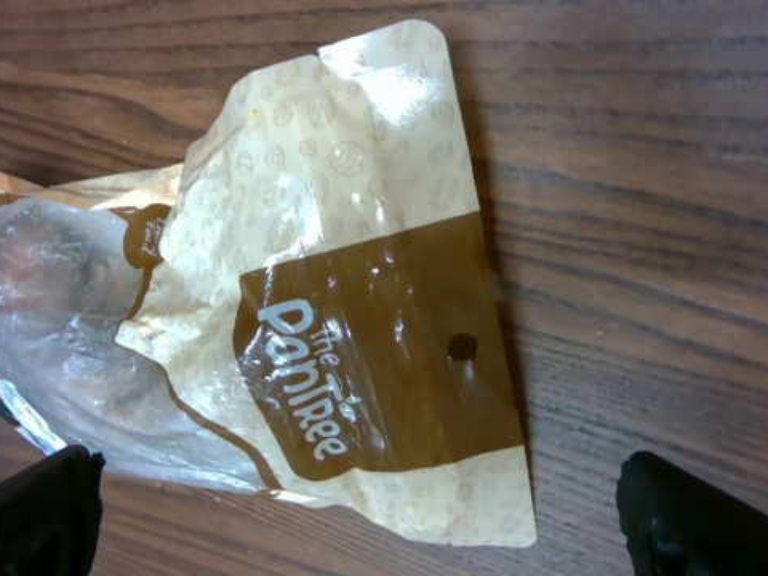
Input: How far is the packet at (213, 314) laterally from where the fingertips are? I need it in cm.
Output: 4.4 centimetres to the left
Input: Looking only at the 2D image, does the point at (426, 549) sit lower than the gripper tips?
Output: yes
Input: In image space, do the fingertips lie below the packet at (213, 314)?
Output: yes
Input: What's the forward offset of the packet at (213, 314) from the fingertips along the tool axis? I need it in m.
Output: around 0.055 metres
